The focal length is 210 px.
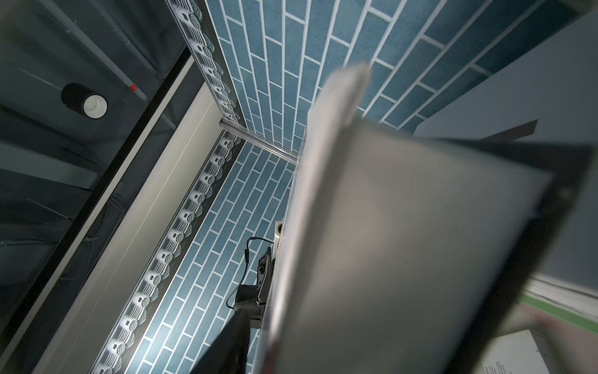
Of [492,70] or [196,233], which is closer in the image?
[492,70]

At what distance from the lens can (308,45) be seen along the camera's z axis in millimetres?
382

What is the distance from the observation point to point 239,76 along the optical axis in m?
0.56

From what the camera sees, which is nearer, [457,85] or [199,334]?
[457,85]

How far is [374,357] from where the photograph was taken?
0.283 feet

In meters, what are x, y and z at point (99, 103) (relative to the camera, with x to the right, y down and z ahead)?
(-1.338, -0.569, 1.380)

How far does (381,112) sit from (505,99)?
287 millimetres

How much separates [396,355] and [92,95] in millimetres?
1962

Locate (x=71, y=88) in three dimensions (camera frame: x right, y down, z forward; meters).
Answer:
(-1.445, -0.628, 1.312)

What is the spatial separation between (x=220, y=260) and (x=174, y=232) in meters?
0.20

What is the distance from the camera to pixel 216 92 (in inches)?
27.32

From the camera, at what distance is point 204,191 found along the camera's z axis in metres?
0.84

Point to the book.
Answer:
[404, 242]

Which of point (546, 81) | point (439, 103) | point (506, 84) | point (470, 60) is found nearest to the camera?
point (546, 81)

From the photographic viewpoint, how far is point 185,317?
763mm

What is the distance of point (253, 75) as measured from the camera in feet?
1.75

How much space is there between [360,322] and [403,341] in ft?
0.07

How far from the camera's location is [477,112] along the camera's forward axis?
21.5cm
